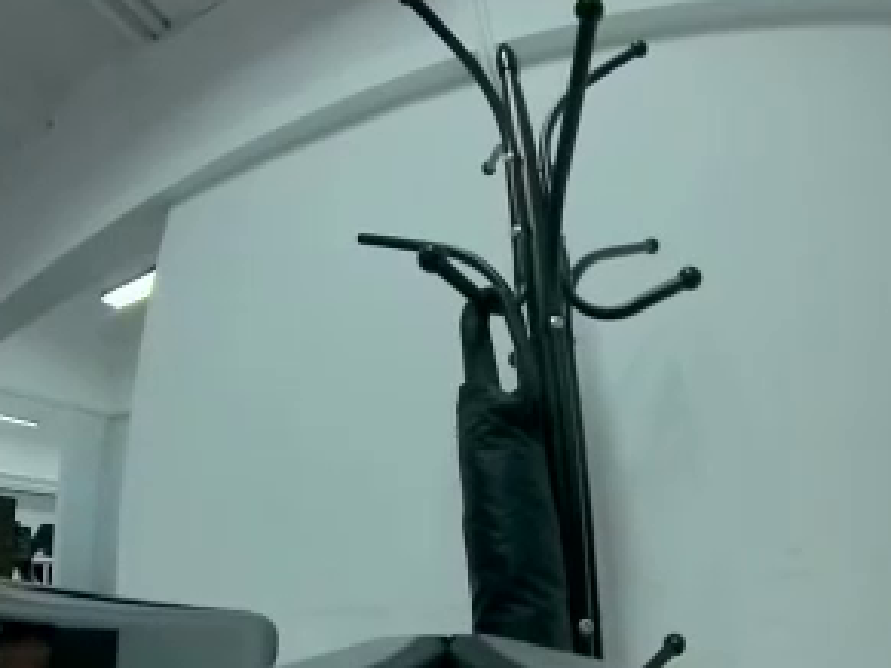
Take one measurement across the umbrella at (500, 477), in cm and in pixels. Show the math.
Physical size ≈ 6.2 cm
Edge pixels: (461, 482), (549, 473)
Apparent size = √((549 - 461)² + (482 - 473)²) = 88 px
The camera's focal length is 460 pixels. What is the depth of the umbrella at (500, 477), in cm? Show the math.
Distance from the camera = focal length · physical size / apparent size = 460 · 6.2 / 88 = 32.4 cm
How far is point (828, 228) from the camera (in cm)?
63.3
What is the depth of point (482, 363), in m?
0.353
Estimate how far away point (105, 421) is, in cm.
341.0
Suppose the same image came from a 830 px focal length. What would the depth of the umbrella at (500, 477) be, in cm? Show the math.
Distance from the camera = focal length · physical size / apparent size = 830 · 6.2 / 88 = 58.5 cm
